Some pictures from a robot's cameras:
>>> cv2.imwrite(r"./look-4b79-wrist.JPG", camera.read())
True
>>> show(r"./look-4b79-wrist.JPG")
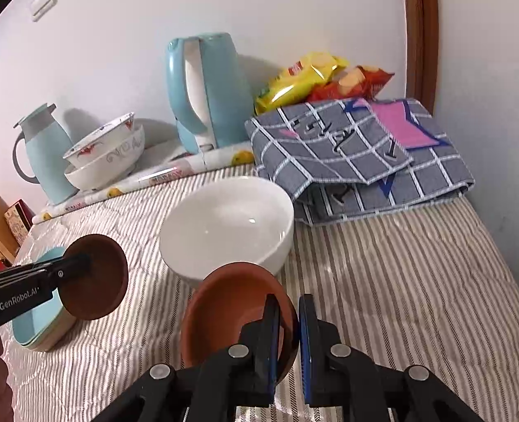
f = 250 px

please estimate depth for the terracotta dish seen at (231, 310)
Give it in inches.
5.0
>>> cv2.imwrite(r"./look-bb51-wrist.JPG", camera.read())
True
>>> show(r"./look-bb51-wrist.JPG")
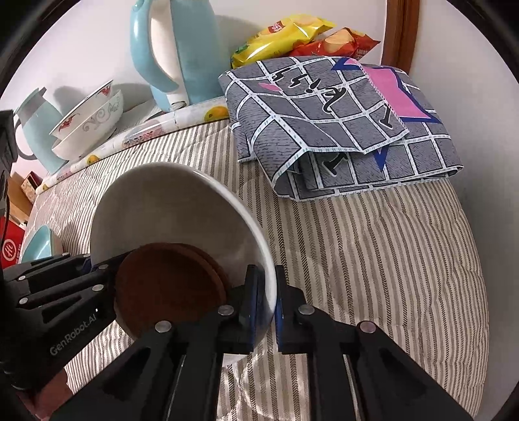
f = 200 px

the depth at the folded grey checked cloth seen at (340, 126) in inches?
6.8
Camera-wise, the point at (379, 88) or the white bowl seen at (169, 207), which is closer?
white bowl seen at (169, 207)
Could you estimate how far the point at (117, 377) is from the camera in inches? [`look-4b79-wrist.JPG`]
7.1
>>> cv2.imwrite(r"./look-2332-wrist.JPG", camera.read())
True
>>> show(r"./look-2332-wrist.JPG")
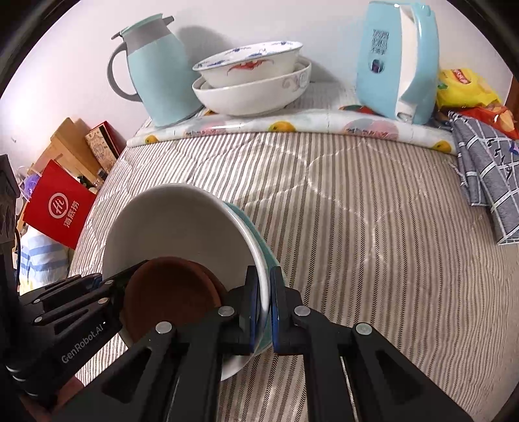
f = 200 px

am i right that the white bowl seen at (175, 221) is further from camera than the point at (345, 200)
No.
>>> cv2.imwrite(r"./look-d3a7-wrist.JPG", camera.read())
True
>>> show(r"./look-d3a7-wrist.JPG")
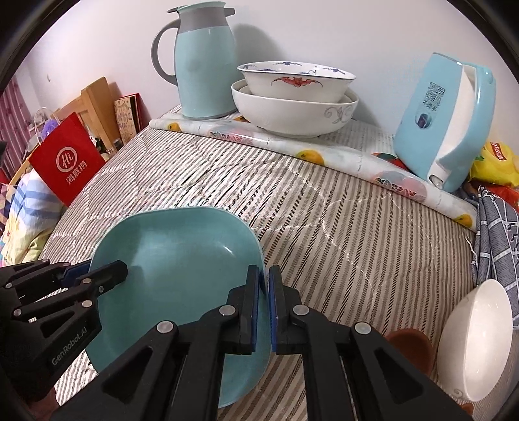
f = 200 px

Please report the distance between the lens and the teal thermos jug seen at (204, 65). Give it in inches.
9.9
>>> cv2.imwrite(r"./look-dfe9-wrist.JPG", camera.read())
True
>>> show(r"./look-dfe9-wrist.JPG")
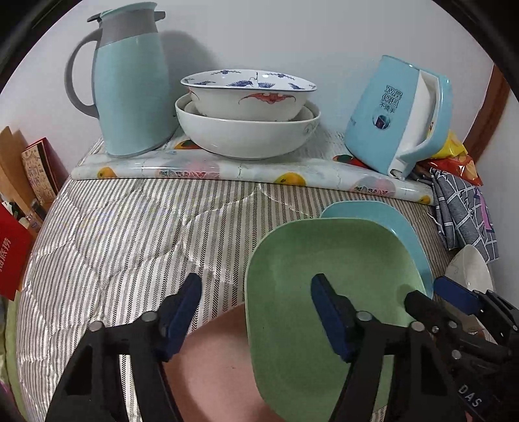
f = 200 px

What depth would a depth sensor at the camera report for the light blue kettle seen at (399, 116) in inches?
7.9
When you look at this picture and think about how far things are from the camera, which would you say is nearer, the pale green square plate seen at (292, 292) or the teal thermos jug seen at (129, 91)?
pale green square plate
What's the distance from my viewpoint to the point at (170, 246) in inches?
7.2
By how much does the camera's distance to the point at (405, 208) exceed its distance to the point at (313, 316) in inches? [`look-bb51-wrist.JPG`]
3.7
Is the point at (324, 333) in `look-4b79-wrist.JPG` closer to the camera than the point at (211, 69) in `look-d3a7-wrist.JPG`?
Yes.
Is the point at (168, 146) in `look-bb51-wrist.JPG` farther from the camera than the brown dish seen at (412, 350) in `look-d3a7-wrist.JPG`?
Yes.
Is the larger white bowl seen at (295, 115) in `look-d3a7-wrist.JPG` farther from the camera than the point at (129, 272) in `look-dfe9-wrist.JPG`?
Yes.
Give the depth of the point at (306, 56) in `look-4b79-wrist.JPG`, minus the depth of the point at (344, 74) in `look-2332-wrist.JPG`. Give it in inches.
4.1
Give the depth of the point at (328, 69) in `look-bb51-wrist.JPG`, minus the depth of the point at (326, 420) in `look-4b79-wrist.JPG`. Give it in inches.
1.6
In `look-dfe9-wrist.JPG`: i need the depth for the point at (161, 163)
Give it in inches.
8.5
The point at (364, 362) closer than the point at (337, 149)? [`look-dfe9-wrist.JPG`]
Yes.
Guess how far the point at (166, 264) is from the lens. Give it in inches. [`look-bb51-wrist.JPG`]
4.2
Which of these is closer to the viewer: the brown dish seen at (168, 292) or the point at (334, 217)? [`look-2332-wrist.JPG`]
brown dish seen at (168, 292)
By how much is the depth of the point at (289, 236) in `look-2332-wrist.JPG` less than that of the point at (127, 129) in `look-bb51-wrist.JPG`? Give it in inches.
3.9
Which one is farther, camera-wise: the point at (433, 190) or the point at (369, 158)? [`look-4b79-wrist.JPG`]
point at (369, 158)
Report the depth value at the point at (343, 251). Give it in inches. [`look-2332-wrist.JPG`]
6.9
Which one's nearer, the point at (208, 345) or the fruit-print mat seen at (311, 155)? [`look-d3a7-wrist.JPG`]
point at (208, 345)
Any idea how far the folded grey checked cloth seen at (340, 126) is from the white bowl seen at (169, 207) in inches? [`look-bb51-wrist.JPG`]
6.7
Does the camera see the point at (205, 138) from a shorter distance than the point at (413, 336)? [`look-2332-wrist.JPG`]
No.
